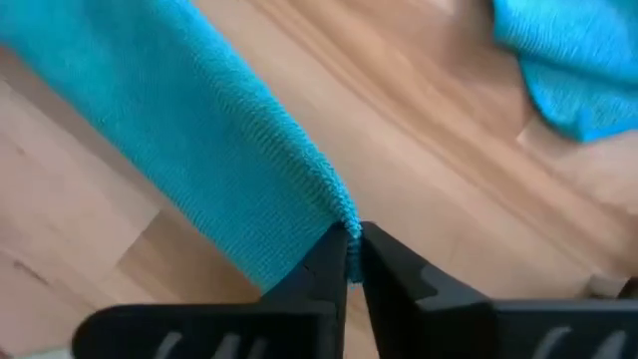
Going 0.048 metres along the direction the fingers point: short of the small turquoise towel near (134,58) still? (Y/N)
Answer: Y
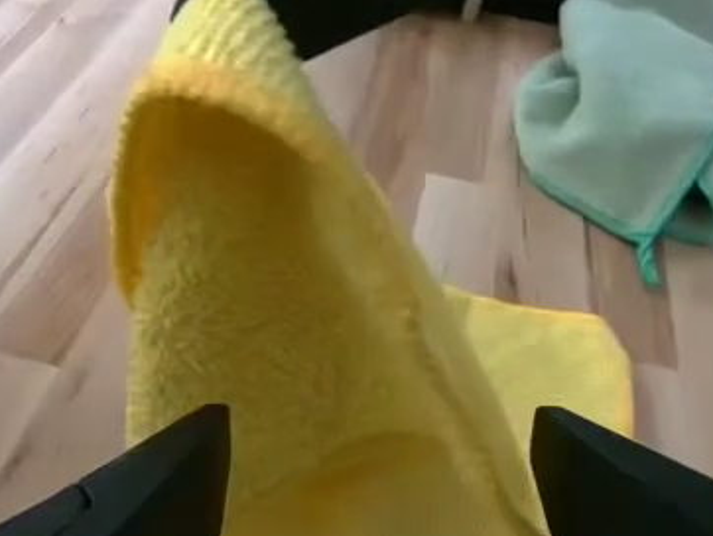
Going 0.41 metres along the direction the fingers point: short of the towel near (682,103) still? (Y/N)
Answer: N
